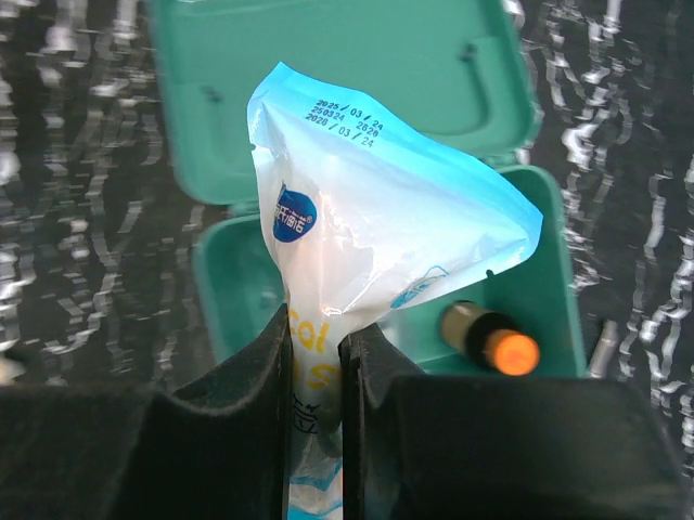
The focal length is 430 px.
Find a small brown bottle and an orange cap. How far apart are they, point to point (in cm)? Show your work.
Small brown bottle: at (483, 335), depth ~ 31.1 cm
Orange cap: at (512, 351), depth ~ 28.9 cm
Offset in the image plane ~ 1.5 cm
Depth offset = 31.1 - 28.9 = 2.2 cm
Distance = sqrt(offset in the image plane**2 + depth offset**2) = sqrt(1.5**2 + 2.2**2) = 2.7 cm
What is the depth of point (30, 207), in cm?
33.6
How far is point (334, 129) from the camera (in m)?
0.122
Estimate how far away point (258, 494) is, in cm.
6.4
